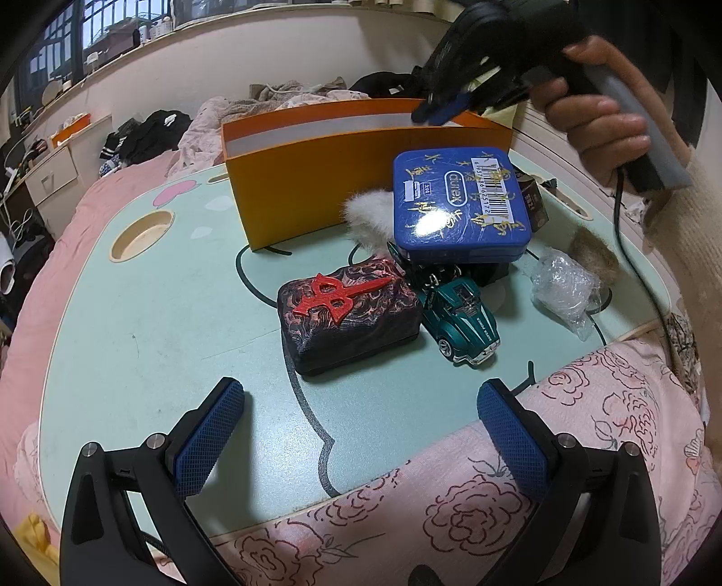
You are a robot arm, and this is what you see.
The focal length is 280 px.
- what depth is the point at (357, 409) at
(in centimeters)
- Approximately 12.4 centimeters.
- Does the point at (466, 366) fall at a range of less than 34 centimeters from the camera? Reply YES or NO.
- YES.
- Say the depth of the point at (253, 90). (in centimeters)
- Approximately 83.9 centimeters.
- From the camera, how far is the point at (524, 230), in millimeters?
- Approximately 115 millimeters.
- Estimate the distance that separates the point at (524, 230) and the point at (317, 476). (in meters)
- Approximately 0.148 meters.
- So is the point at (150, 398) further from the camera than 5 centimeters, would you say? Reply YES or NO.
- YES.
